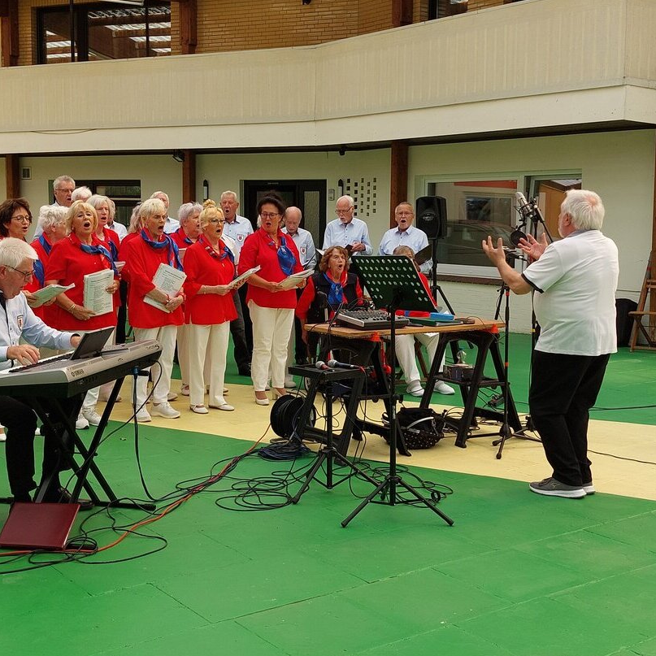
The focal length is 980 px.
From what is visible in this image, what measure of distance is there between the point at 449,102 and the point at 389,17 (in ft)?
12.3

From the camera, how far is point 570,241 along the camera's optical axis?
600cm

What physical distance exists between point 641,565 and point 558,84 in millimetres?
9219

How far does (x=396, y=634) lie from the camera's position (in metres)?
4.09

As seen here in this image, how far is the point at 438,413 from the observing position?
25.8 feet

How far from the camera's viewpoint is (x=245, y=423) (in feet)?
27.0

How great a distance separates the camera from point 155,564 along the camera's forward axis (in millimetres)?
4866

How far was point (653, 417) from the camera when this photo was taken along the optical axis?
28.8 feet

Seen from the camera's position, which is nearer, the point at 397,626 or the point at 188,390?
the point at 397,626

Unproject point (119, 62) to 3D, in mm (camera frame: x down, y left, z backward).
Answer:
(-5002, 3915, -18306)

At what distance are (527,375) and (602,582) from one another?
636 cm

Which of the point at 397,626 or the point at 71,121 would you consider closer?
the point at 397,626

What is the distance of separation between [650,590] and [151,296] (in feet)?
15.5

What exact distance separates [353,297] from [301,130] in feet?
27.6

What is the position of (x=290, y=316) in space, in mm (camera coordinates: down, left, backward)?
(-104, 342, -8970)

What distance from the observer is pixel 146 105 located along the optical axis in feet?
59.5

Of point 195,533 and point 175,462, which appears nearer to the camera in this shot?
point 195,533

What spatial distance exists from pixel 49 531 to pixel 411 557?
186 centimetres

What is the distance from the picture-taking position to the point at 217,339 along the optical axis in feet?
28.4

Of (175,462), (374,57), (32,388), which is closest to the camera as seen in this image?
(32,388)

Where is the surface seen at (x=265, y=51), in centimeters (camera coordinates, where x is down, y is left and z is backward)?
(-475, 108, -1680)

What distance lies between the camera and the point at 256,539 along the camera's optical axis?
528cm

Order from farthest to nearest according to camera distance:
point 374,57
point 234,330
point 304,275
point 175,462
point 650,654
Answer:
point 374,57
point 234,330
point 304,275
point 175,462
point 650,654
